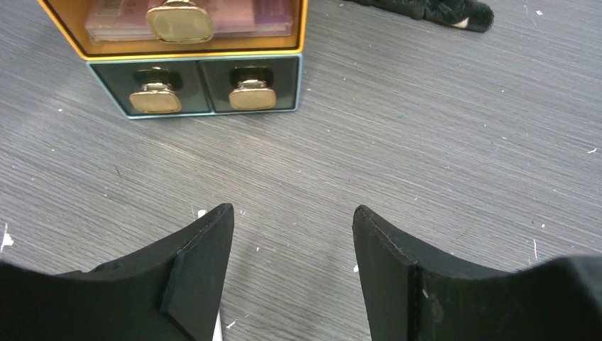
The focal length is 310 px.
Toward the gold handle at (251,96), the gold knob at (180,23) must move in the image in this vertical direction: down.
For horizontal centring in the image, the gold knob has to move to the right.
